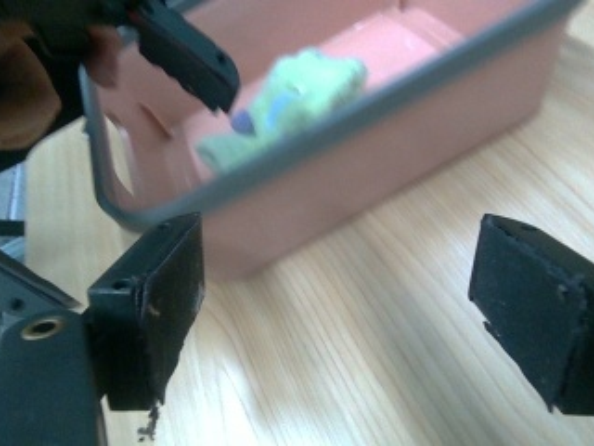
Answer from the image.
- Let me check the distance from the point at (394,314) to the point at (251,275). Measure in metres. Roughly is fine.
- Around 0.09m, point to point.
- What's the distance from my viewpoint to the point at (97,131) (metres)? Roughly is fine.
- Roughly 0.23m from the viewpoint.
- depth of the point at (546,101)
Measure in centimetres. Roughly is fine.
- It's roughly 25cm from the lens.
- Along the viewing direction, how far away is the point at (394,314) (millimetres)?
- Roughly 208mm.
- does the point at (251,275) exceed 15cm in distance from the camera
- yes
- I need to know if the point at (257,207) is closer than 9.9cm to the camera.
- no
